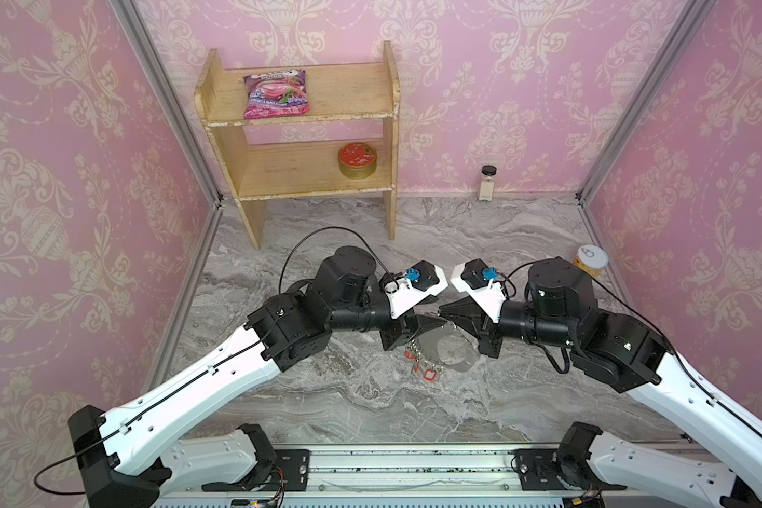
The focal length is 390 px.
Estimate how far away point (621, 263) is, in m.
1.09
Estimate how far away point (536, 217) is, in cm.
118.0
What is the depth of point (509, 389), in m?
0.85
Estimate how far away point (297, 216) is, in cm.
119.2
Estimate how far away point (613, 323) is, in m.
0.48
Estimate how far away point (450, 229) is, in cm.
115.0
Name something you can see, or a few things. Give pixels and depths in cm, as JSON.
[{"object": "spice jar black lid", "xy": [488, 172], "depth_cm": 117.3}, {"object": "aluminium base rail", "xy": [311, 468], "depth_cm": 76.4}, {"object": "red gold round tin", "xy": [356, 161], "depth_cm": 96.5}, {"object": "wooden two-tier shelf", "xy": [257, 174], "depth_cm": 99.0}]
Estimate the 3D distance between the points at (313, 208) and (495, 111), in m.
0.60
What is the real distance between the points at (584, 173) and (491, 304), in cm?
86.0
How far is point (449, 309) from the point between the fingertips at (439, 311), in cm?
2.2
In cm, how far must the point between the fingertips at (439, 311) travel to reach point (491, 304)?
9.3
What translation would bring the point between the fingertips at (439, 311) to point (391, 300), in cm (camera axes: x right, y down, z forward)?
-8.0, -2.8, -6.6
